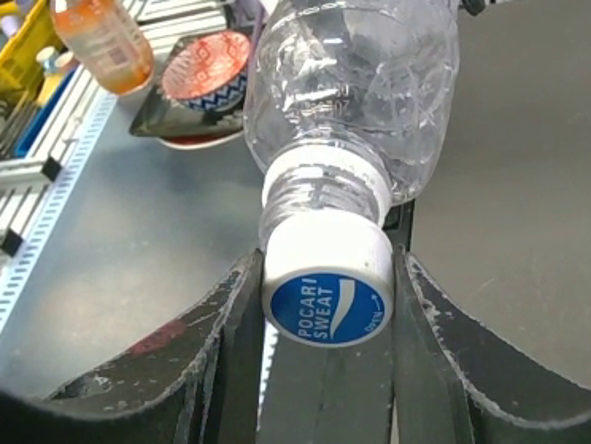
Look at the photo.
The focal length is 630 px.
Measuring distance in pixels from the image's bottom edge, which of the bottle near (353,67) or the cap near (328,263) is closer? the cap
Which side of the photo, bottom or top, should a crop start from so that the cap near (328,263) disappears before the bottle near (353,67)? bottom
